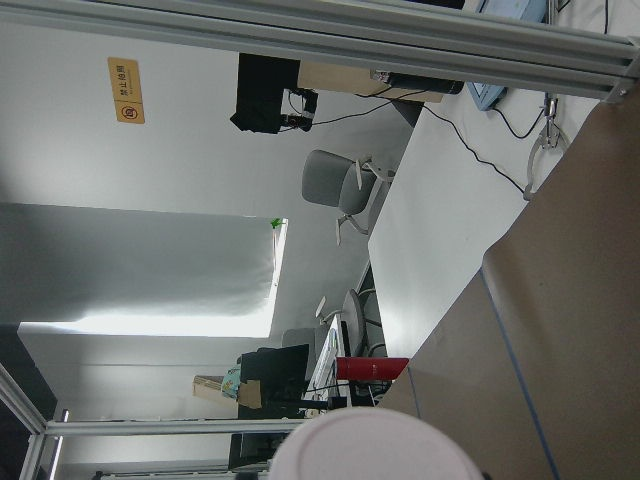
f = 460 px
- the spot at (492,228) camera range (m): 0.983
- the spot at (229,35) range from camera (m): 0.442
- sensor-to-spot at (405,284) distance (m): 1.441
